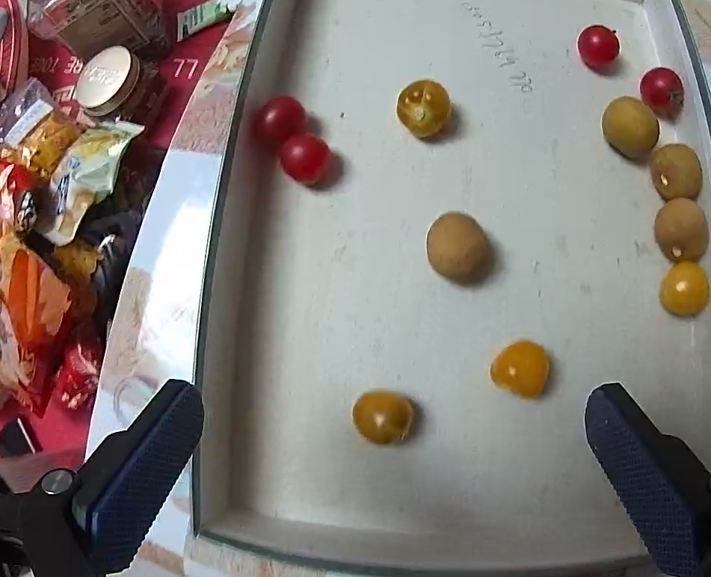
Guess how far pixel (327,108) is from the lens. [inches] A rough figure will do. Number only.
8
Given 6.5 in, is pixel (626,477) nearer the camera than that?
Yes.
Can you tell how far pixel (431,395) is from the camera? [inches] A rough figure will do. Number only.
7
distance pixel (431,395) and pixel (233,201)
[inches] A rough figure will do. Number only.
4
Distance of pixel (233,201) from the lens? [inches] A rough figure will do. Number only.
7
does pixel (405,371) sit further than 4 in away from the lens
Yes.
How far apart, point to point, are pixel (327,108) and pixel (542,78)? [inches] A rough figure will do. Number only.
4
